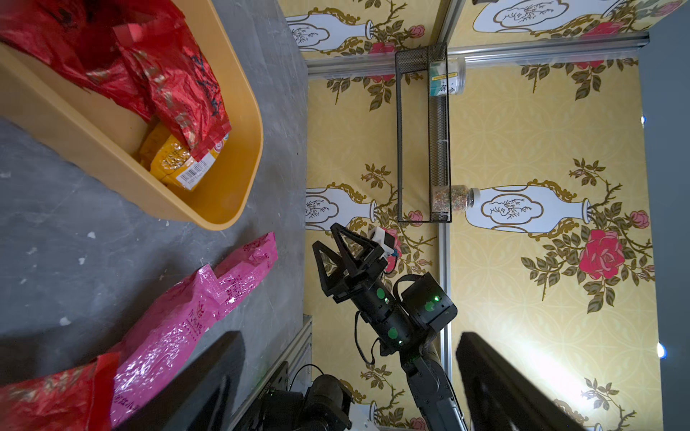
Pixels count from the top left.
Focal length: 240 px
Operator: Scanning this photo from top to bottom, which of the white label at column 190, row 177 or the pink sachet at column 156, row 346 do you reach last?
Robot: the pink sachet
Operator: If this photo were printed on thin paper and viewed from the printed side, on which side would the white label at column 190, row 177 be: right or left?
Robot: left
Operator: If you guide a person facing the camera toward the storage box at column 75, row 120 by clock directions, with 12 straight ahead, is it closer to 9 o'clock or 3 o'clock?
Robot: 3 o'clock
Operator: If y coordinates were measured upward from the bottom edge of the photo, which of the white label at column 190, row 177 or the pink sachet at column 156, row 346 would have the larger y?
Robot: the white label
